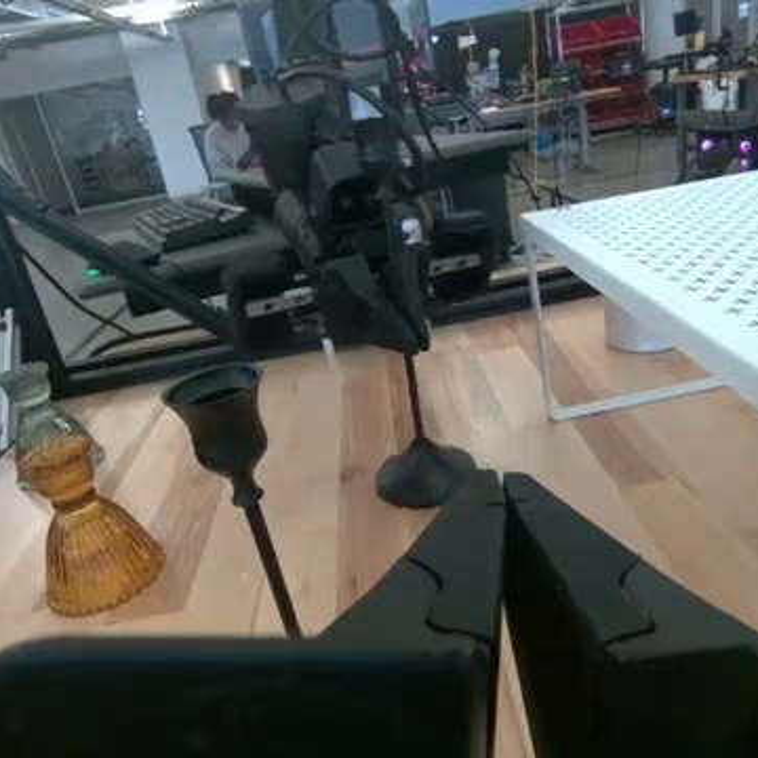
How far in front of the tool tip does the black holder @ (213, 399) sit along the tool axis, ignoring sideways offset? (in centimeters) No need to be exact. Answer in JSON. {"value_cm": 10}
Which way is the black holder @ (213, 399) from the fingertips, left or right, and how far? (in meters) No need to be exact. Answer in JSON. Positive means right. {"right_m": -0.08}
